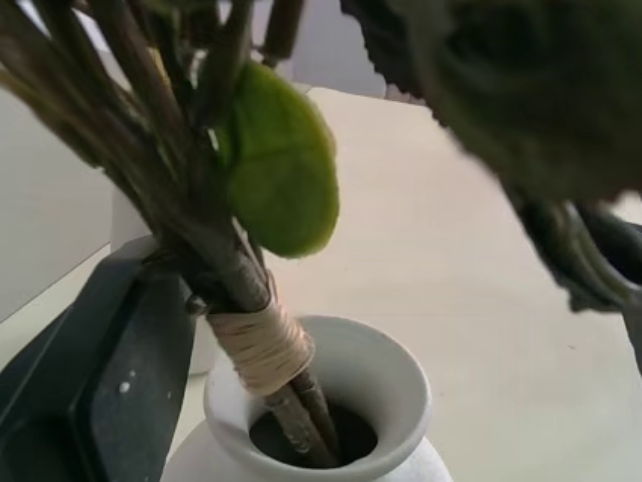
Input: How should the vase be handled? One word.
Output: Gently
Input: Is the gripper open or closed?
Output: The gripper looks open, with its dark fingers apart at the left and right edges.
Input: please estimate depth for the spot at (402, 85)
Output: 7.4 cm
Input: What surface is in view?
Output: It is a plain, pale, off-white surface like a tabletop.
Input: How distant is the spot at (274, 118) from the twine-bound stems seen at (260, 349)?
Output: 4.8 cm
